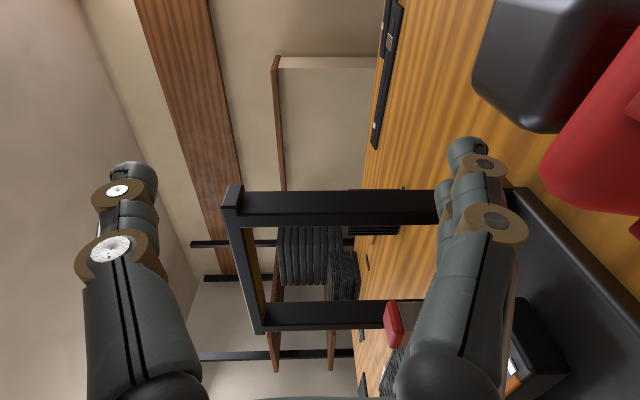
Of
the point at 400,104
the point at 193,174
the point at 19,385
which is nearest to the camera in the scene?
the point at 400,104

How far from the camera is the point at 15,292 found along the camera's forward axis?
132.1 centimetres

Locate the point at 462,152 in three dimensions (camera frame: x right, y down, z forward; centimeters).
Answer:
(5.0, -1.7, 10.3)

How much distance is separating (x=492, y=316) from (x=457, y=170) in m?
0.058

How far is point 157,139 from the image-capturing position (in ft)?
7.431

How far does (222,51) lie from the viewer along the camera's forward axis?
6.207 ft

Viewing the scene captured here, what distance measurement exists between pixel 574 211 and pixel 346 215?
199 mm

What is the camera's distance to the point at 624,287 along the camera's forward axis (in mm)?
214

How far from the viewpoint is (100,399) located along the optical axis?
50 mm

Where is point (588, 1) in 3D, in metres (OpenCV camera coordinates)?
(0.107, -0.079, 0.117)

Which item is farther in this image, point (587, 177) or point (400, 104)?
point (400, 104)

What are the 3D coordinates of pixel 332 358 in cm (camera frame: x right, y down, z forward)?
(9.7, 123.4, 228.7)

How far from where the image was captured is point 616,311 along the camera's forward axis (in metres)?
0.204

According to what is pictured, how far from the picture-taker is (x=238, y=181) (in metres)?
2.453

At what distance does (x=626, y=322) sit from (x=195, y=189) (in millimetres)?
2623

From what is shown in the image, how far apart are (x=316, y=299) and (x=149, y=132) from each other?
2176 millimetres

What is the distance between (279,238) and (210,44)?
1319 mm

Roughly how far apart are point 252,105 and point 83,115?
1.004 metres

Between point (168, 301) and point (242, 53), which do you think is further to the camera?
point (242, 53)

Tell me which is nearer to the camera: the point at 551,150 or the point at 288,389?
the point at 551,150

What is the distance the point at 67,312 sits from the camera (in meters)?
1.601

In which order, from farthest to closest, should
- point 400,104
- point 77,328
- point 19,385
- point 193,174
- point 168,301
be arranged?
point 193,174 > point 77,328 > point 19,385 > point 400,104 > point 168,301

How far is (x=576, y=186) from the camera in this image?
0.106m
